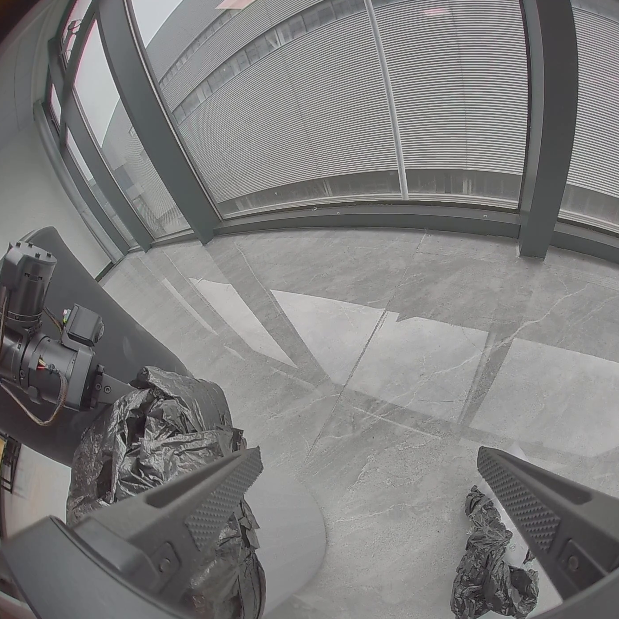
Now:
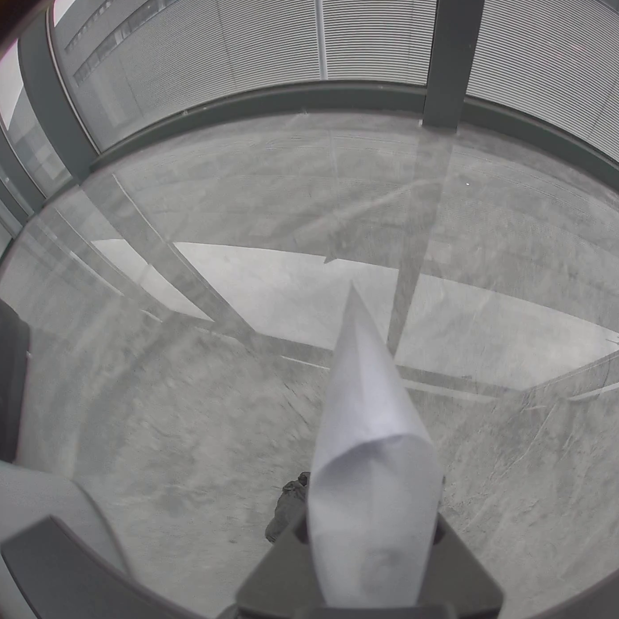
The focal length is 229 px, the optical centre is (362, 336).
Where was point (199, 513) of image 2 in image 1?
[419, 518]
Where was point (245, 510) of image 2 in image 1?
[449, 513]
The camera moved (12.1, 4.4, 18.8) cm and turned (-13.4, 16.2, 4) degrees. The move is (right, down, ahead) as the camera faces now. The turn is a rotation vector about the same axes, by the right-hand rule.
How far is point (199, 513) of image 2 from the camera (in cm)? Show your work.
Same point in image 1: (419, 518)
Lens distortion: too large to triangulate
Depth by eye ≈ 11.1 cm
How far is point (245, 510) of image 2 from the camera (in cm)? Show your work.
Same point in image 1: (449, 513)
Lens distortion: too large to triangulate
Depth by eye ≈ 11.5 cm
